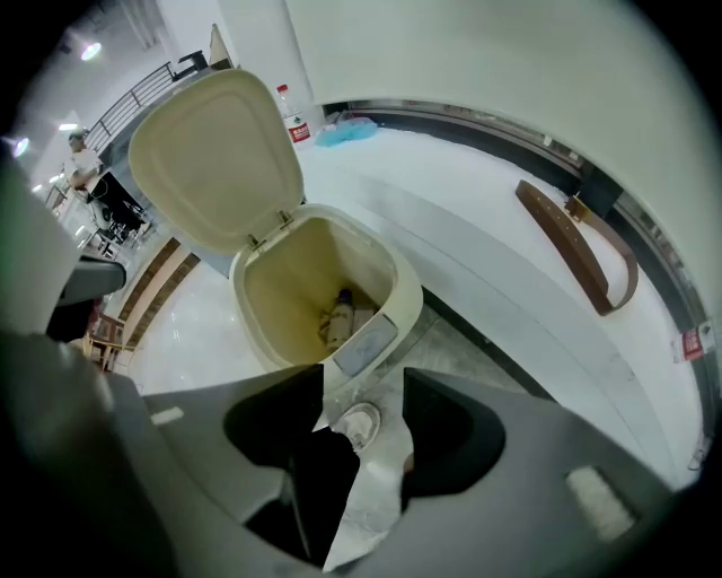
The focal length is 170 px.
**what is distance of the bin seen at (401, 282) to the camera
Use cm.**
18.3

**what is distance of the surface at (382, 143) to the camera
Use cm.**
39.7

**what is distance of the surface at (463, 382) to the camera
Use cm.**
6.6

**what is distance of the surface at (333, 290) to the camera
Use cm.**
52.3

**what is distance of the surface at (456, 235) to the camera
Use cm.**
26.0

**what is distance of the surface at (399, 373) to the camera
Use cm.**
47.5

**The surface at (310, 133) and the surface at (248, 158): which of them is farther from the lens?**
surface at (310, 133)

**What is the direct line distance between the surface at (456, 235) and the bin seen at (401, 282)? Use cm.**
16.0

